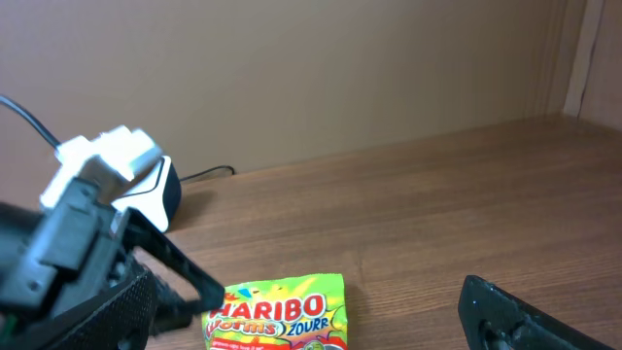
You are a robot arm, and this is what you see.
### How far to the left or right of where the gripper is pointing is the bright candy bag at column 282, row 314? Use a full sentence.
Centering the tool tip on the bright candy bag calls for a sideways translation of 24mm to the left.

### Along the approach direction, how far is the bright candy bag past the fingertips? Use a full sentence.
The fingertips would come level with the bright candy bag after a forward move of 131mm.

